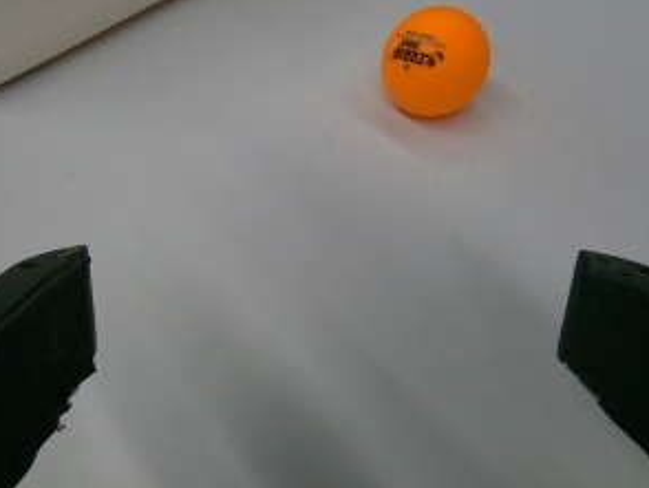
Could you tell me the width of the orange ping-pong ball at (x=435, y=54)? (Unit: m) 0.037
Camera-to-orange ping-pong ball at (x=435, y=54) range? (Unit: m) 0.167
